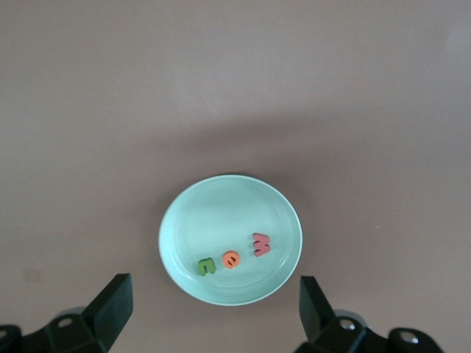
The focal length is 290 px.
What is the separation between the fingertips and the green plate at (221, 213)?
That's about 24.5 centimetres.
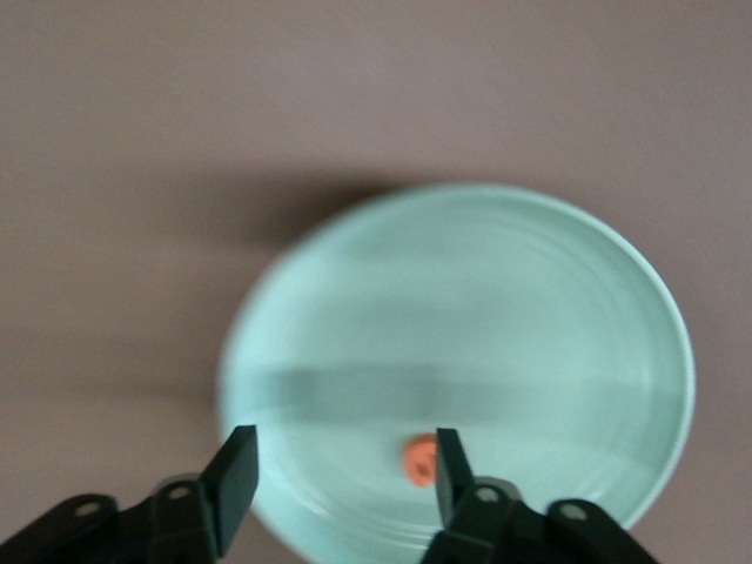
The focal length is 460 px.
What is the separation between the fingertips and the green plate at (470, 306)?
That's about 8.1 centimetres.
